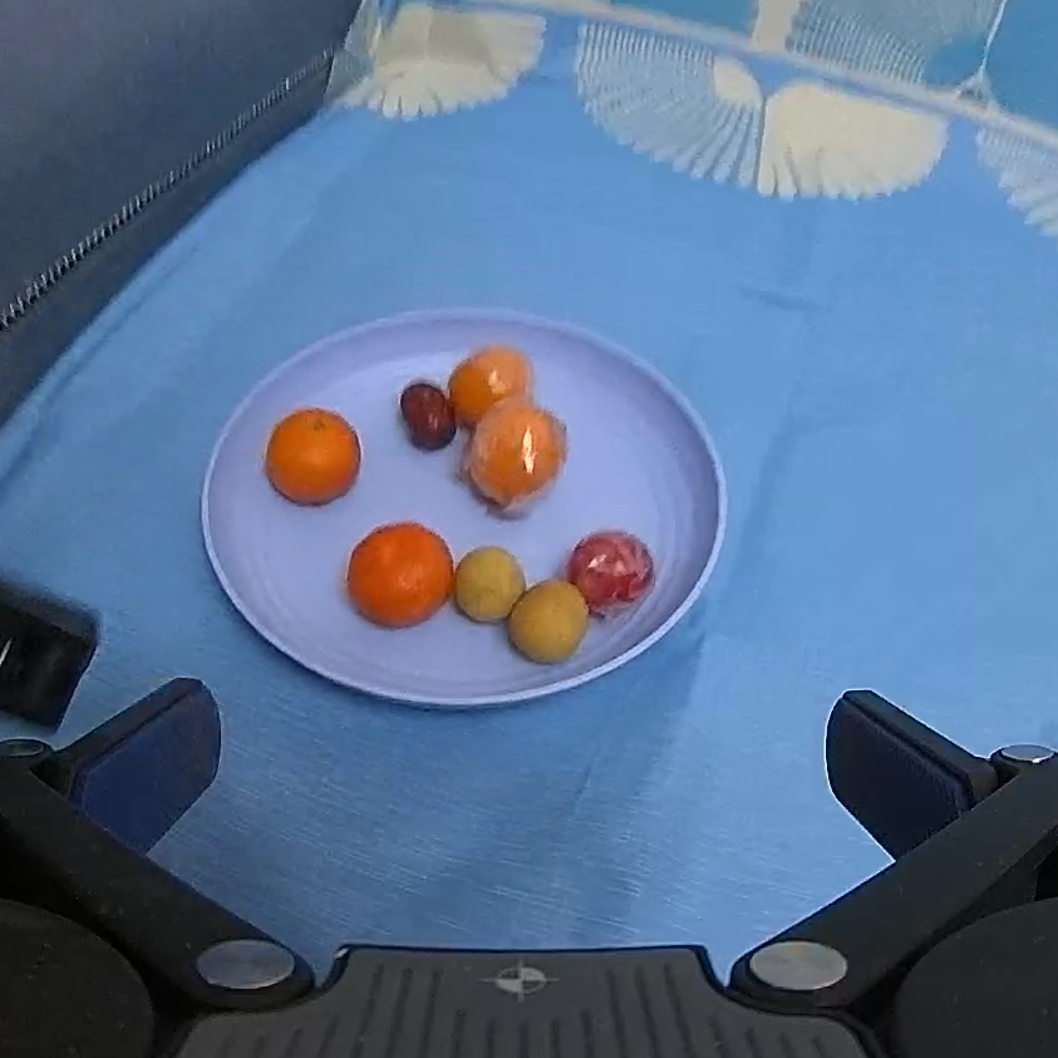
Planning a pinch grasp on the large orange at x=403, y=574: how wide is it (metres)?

It measures about 0.039 metres.

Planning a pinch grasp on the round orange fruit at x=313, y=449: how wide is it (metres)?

It measures about 0.039 metres.

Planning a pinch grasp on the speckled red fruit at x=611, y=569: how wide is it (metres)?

It measures about 0.028 metres.

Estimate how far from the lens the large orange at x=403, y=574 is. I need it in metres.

Roughly 0.326 metres.

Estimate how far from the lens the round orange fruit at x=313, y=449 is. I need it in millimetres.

Estimated at 364 millimetres.

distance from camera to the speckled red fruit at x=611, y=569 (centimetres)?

Around 33.0 centimetres.

